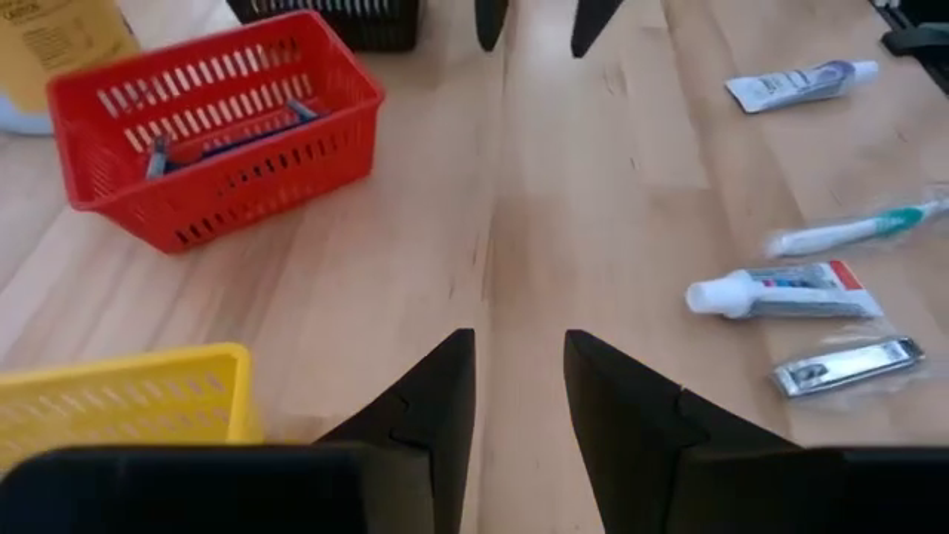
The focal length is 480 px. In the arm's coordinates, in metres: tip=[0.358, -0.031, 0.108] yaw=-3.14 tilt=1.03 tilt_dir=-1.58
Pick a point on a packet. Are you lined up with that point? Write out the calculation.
Packet: pixel (850, 365)
Going straight down, the gripper lands at: (499, 491)
Gap right in the picture ≈ 0.163 m
Gap up in the picture ≈ 0.052 m
Picture right, in the arm's axes = (cos(yaw), sin(yaw)) = (cos(-3.14), sin(-3.14)) = (-1.000, -0.002)
Picture up, in the arm's axes = (-sin(yaw), cos(yaw)) = (0.002, -1.000)
Move = gap right × picture right + gap up × picture up = 0.163 × (-1.000, -0.002) + 0.052 × (0.002, -1.000) = (-0.163, -0.052) m
Goal = tip + move = (0.358, -0.031) + (-0.163, -0.052) = (0.195, -0.083) m
Distance to move = √((-0.163)² + (-0.052)²) = 0.171 m
Lined up (within 0.02 m)? 0.171 ≥ 0.02, so no
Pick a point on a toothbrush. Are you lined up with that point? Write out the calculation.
Toothbrush: pixel (862, 227)
Going straight down, the gripper lands at: (499, 491)
Gap right in the picture ≈ 0.208 m
Gap up in the picture ≈ 0.135 m
Picture right, in the arm's axes = (cos(yaw), sin(yaw)) = (cos(-3.14), sin(-3.14)) = (-1.000, -0.002)
Picture up, in the arm's axes = (-sin(yaw), cos(yaw)) = (0.002, -1.000)
Move = gap right × picture right + gap up × picture up = 0.208 × (-1.000, -0.002) + 0.135 × (0.002, -1.000) = (-0.208, -0.135) m
Goal = tip + move = (0.358, -0.031) + (-0.208, -0.135) = (0.150, -0.166) m
Distance to move = √((-0.208)² + (-0.135)²) = 0.248 m
Lined up (within 0.02 m)? 0.248 ≥ 0.02, so no
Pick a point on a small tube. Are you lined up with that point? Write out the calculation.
Small tube: pixel (801, 85)
Going straight down, the gripper lands at: (499, 491)
Gap right in the picture ≈ 0.221 m
Gap up in the picture ≈ 0.265 m
Picture right, in the arm's axes = (cos(yaw), sin(yaw)) = (cos(-3.14), sin(-3.14)) = (-1.000, -0.002)
Picture up, in the arm's axes = (-sin(yaw), cos(yaw)) = (0.002, -1.000)
Move = gap right × picture right + gap up × picture up = 0.221 × (-1.000, -0.002) + 0.265 × (0.002, -1.000) = (-0.220, -0.265) m
Goal = tip + move = (0.358, -0.031) + (-0.220, -0.265) = (0.138, -0.296) m
Distance to move = √((-0.220)² + (-0.265)²) = 0.344 m
Lined up (within 0.02 m)? 0.344 ≥ 0.02, so no
